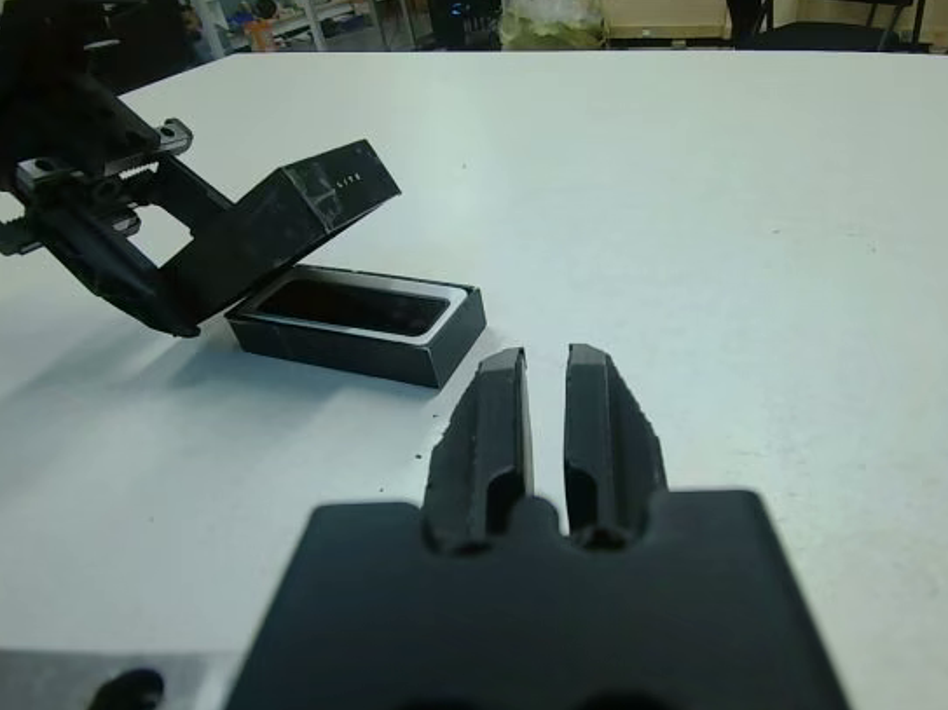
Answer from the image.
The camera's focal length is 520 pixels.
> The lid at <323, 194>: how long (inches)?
4.1 in
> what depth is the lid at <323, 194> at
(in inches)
7.9 in
